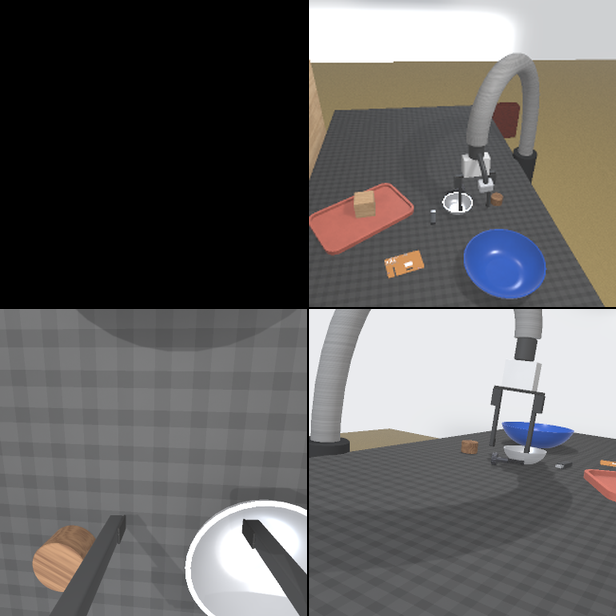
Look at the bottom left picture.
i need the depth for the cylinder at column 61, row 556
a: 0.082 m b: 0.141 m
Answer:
b: 0.141 m
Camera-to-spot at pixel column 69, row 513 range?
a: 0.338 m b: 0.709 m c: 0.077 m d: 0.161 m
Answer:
d: 0.161 m
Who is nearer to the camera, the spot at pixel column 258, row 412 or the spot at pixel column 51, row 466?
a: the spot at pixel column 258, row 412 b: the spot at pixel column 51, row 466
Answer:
a: the spot at pixel column 258, row 412
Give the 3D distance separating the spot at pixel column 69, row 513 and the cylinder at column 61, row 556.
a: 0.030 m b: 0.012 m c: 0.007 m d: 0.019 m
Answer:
a: 0.030 m
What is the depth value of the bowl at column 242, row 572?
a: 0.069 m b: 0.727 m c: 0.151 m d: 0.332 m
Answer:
c: 0.151 m
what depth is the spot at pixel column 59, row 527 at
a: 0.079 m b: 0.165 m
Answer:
b: 0.165 m
